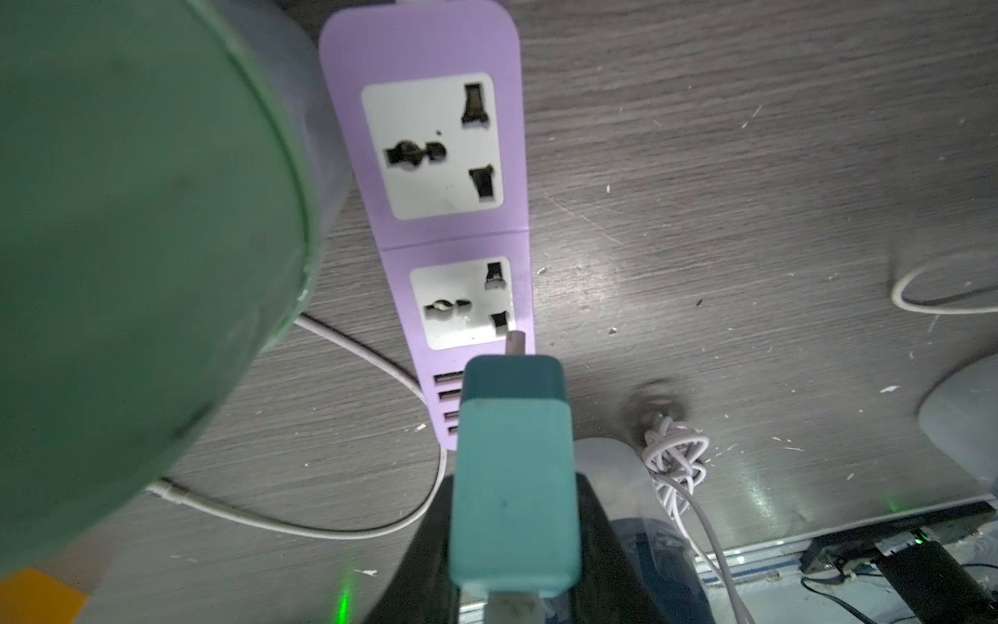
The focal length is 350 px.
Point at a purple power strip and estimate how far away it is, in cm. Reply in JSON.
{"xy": [382, 44], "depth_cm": 7.7}
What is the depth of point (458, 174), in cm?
9.4
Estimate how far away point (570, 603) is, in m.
0.070
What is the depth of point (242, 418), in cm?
17.6
